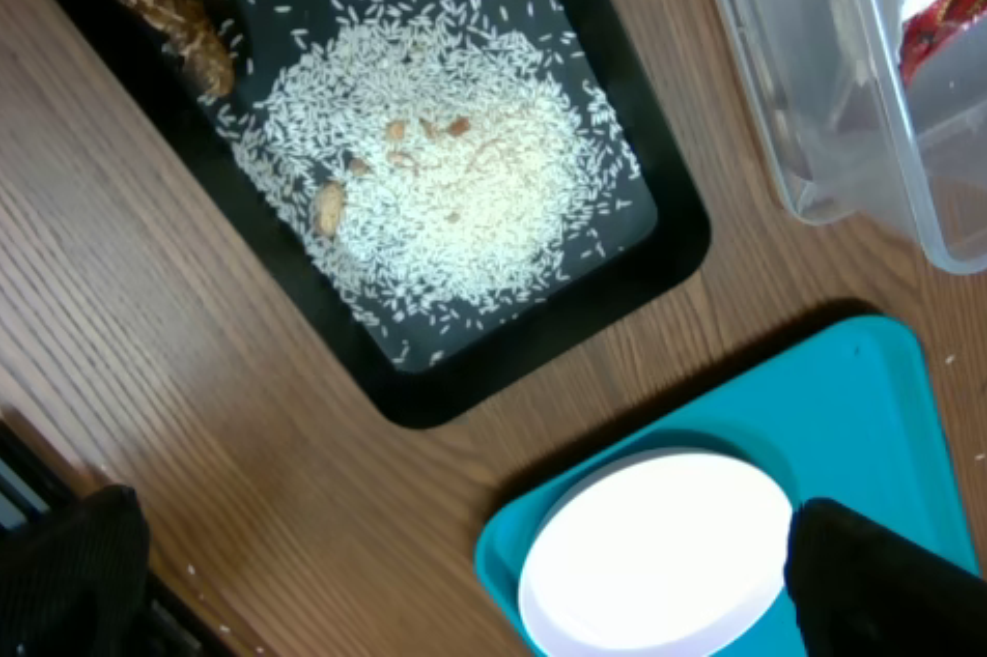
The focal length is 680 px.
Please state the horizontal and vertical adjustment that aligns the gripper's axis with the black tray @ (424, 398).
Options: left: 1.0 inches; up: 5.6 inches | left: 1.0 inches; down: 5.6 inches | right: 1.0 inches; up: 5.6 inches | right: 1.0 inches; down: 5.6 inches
left: 1.0 inches; down: 5.6 inches
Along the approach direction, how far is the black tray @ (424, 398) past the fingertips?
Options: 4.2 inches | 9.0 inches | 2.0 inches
9.0 inches
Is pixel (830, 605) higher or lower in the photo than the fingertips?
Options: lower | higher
lower
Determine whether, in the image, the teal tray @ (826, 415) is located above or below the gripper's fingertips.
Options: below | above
above
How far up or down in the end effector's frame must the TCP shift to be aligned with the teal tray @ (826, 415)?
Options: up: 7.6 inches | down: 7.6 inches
down: 7.6 inches
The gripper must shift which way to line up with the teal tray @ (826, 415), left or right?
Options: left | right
right
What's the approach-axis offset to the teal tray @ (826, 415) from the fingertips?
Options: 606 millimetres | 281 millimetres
281 millimetres
